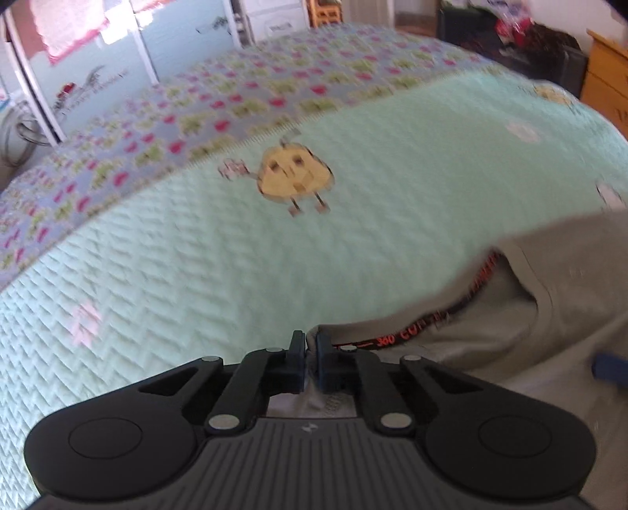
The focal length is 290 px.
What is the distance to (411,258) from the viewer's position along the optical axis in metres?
0.206

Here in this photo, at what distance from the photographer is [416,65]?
450 millimetres

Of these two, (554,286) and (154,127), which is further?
(154,127)

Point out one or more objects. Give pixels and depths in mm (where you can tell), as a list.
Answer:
- grey-green garment [510,314]: 155 mm
- mint quilted bedspread [196,255]: 239 mm
- wooden cabinet [605,79]

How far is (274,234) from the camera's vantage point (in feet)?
0.784

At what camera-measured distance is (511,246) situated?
0.593ft

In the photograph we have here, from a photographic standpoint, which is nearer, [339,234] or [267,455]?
[267,455]

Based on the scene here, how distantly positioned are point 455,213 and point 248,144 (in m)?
0.248

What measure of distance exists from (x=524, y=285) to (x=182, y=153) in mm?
415

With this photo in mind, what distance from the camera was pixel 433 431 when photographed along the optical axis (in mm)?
58

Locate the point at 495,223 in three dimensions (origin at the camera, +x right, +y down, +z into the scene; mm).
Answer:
(159, -37, 212)

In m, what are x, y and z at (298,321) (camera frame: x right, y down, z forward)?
(-0.007, 0.036, 0.192)

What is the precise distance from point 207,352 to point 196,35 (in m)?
1.847

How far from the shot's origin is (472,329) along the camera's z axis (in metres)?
0.145

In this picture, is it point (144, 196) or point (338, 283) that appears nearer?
point (338, 283)

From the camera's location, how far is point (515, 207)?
0.219 metres

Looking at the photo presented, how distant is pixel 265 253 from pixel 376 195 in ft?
0.357

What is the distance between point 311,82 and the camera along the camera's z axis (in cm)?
44.1
